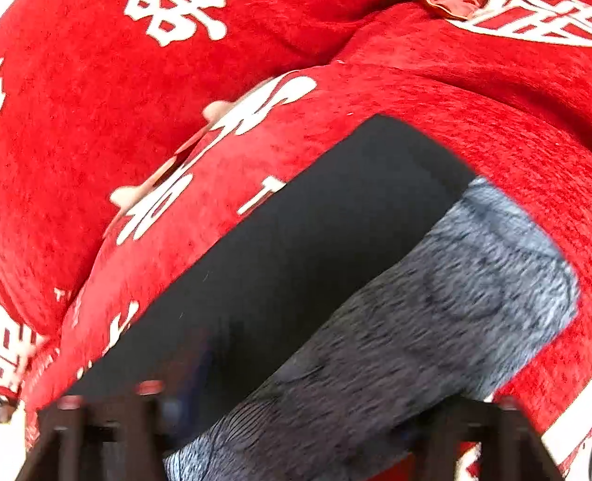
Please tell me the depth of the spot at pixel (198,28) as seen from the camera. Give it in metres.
It's about 0.310 metres away.
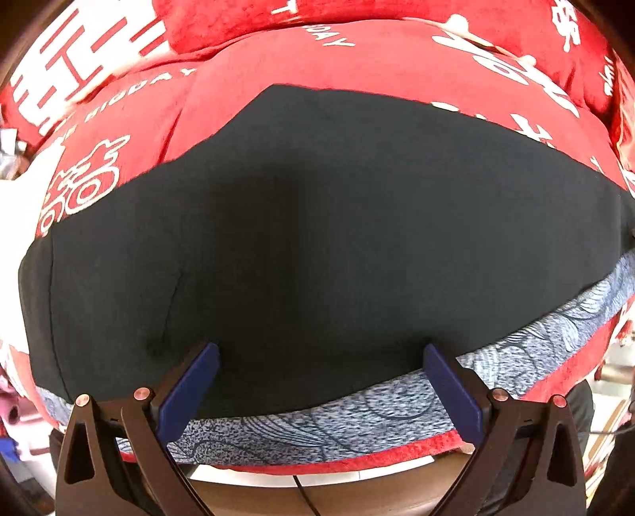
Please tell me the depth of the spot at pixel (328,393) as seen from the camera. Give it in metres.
It's about 0.108 metres away.
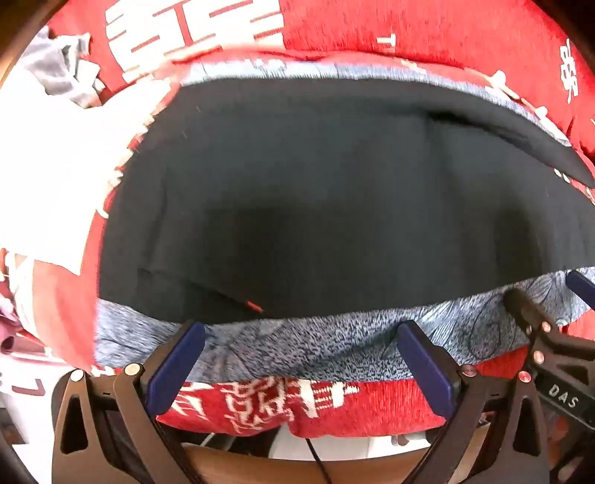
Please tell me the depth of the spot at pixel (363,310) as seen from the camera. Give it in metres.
It's about 0.122 metres away.
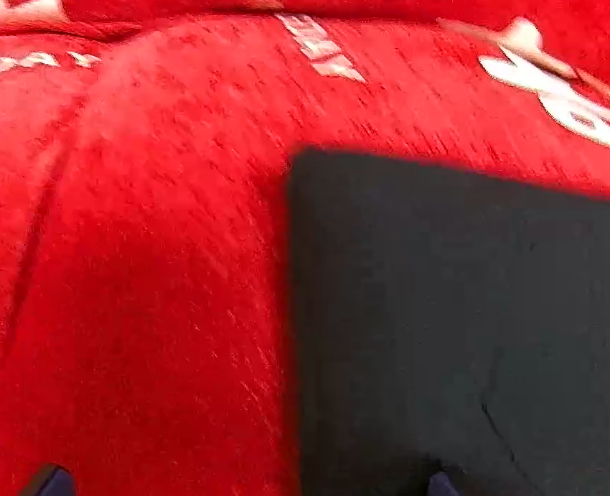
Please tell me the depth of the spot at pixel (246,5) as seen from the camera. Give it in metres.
It's about 0.365 metres away.
